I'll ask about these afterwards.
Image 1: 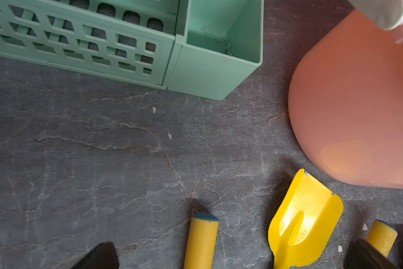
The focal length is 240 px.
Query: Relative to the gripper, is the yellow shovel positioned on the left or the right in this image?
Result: right
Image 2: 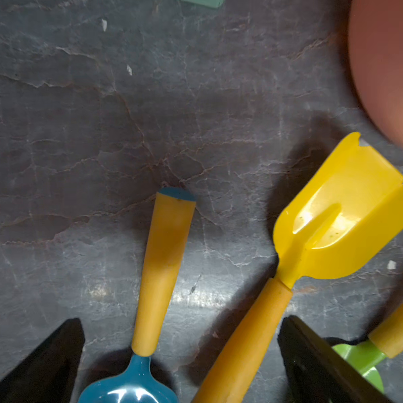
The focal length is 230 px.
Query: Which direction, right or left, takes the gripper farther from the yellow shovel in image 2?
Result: left
